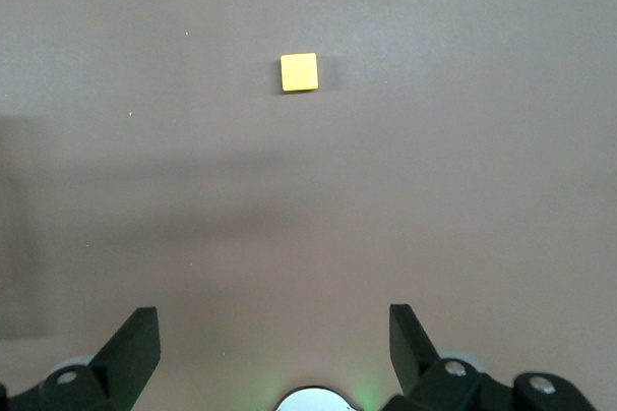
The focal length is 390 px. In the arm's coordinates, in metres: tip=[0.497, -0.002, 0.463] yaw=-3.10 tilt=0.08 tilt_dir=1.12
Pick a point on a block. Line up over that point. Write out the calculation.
Block: at (299, 72)
Spot straight below the gripper: (302, 150)
Error right in the picture ≈ -0.001 m
Error up in the picture ≈ 0.118 m
Picture right, in the arm's axes = (cos(yaw), sin(yaw)) = (cos(-3.10), sin(-3.10)) = (-0.999, -0.042)
Picture up, in the arm's axes = (-sin(yaw), cos(yaw)) = (0.042, -0.999)
Move = error right * picture right + error up * picture up = -0.001 * (-0.999, -0.042) + 0.118 * (0.042, -0.999) = (0.006, -0.118) m
Target = tip + move = (0.497, -0.002) + (0.006, -0.118) = (0.503, -0.120) m
Length of the move = sqrt(0.006^2 + (-0.118)^2) = 0.118 m
Lined up to begin with (within 0.02 m)? 0.118 >= 0.02, so no
